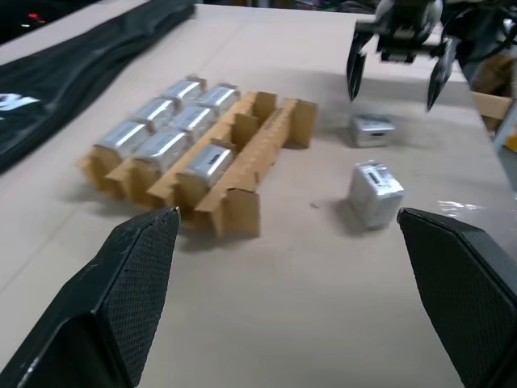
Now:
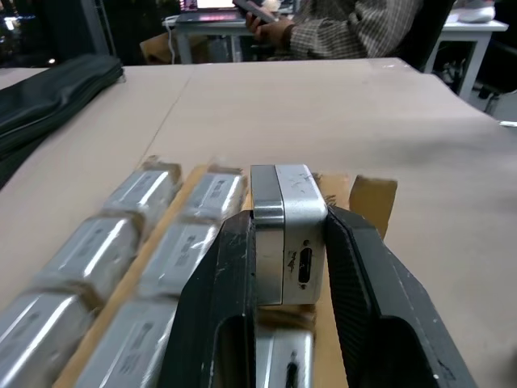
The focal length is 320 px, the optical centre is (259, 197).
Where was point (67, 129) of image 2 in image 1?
[150, 52]
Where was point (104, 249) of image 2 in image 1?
[158, 111]
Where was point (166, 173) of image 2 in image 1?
[197, 83]
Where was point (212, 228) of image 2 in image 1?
[208, 109]
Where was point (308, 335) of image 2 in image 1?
[227, 147]
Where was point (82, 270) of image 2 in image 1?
[148, 117]
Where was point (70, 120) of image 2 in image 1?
[153, 45]
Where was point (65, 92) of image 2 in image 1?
[151, 24]
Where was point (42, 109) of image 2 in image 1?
[136, 36]
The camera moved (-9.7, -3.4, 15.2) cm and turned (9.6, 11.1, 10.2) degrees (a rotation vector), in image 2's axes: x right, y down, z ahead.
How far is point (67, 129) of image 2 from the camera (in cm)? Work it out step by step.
Same point in image 1: (150, 52)
Lens distortion: small
Without the rotation = (150, 52) rotated by (-9.6, -11.1, -10.2) degrees = (63, 129)
Parallax in x = 63 - 67 = -4 px, too small to triangulate
Depth ≈ 37.5 cm
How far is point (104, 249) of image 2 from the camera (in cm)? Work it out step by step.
Same point in image 1: (158, 111)
Lens distortion: small
Without the rotation = (158, 111) rotated by (-9.6, -11.1, -10.2) degrees = (78, 187)
Parallax in y = 187 - 249 = -62 px
Pixels from centre = 187 - 197 = -10 px
Depth = (focal length * move down - pixels from centre * move ahead) / parallax = (320 * (-3.4) - (-10) * 15.2) / (-62) = (-1088 - (-152)) / (-62) = -936 / (-62) = 15.1 cm
